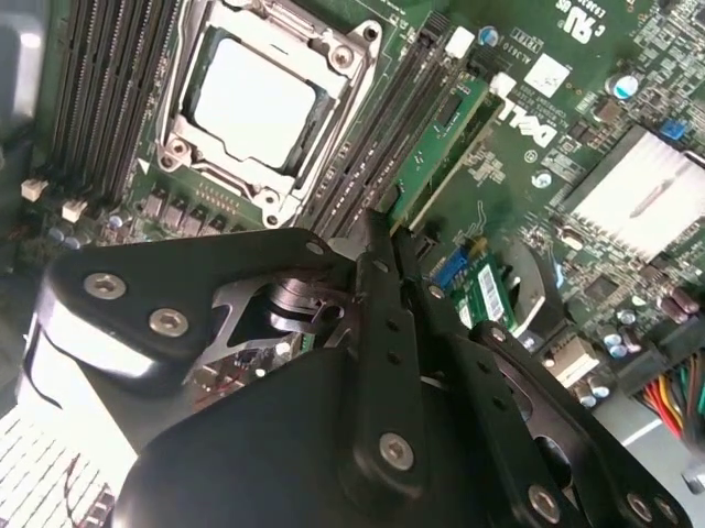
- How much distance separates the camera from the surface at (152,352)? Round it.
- About 0.07 m.
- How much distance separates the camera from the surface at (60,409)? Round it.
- About 0.08 m.
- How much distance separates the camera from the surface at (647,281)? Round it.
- About 0.21 m.
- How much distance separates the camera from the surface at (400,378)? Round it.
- About 0.08 m.
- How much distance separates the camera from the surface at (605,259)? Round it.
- About 0.20 m.
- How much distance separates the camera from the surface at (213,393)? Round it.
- About 0.26 m.
